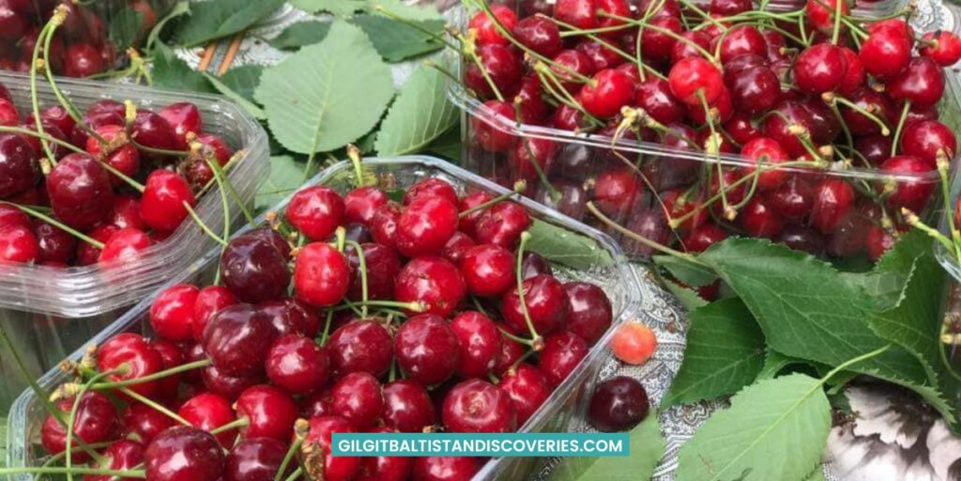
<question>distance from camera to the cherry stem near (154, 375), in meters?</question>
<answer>0.468 m</answer>
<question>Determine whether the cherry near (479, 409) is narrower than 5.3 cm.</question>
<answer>Yep</answer>
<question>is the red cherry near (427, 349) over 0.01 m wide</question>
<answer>Yep</answer>
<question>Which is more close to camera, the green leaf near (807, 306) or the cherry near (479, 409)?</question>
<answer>The cherry</answer>
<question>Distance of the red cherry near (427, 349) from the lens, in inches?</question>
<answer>18.7 in</answer>
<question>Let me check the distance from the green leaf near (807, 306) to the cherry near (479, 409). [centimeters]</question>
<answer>15.8 cm</answer>
